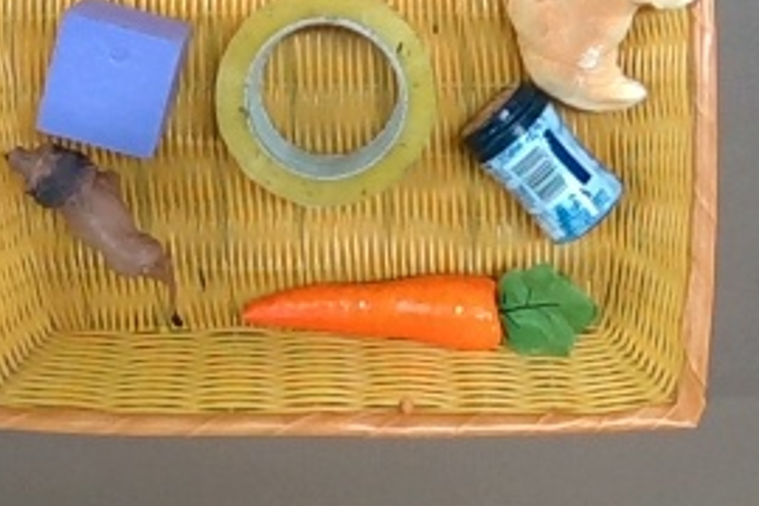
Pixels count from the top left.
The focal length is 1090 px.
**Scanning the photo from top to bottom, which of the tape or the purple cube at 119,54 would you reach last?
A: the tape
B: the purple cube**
A

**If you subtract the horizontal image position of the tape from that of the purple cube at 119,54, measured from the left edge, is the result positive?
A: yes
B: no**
B

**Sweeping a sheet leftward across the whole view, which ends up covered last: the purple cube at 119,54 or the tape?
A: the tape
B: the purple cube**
B

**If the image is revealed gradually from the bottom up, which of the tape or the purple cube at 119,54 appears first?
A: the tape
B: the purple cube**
A

